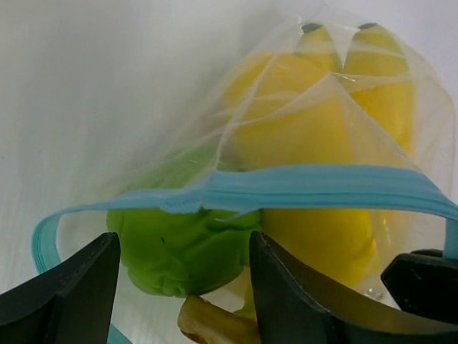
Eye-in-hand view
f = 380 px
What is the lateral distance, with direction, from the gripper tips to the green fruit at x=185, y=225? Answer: 0.1 cm right
